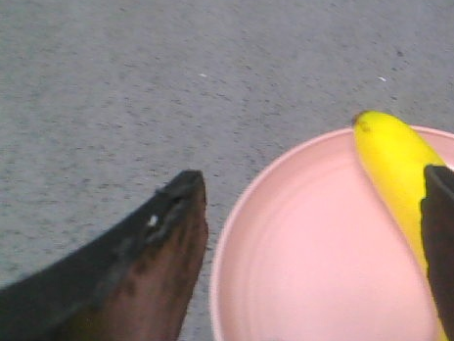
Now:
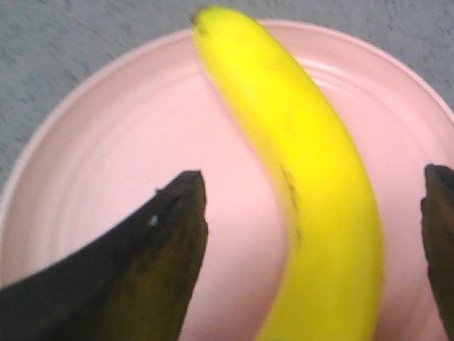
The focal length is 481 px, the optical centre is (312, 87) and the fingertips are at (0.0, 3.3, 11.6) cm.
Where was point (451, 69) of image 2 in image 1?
out of view
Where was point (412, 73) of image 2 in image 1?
out of view
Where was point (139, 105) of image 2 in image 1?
[305, 186]
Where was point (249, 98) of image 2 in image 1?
[407, 183]
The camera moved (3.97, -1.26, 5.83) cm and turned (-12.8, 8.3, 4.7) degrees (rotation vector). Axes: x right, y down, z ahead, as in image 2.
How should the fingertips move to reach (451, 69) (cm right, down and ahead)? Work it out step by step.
Same point in image 1: out of view, so can't triangulate
Estimated depth ≈ 28.4 cm
Right of the camera = (x - centre x) * depth / focal length = (451 - 312) * 28.4 / 481 = 8.2 cm
Down from the camera = (y - centre y) * depth / focal length = (69 - 87) * 28.4 / 481 = -1.1 cm
Offset = (right, down, depth) - fingertips = (8.2, -1.1, 28.4) - (0.0, 3.3, 11.6) = (8.2, -4.4, 16.8) cm
Between the fingers? no
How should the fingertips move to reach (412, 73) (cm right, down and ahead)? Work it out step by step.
Same point in image 1: out of view, so can't triangulate
Estimated depth ≈ 23.9 cm
Right of the camera = (x - centre x) * depth / focal length = (412 - 312) * 23.9 / 481 = 5.0 cm
Down from the camera = (y - centre y) * depth / focal length = (73 - 87) * 23.9 / 481 = -0.7 cm
Offset = (right, down, depth) - fingertips = (5.0, -0.7, 23.9) - (0.0, 3.3, 11.6) = (5.0, -4.0, 12.3) cm
Between the fingers? no
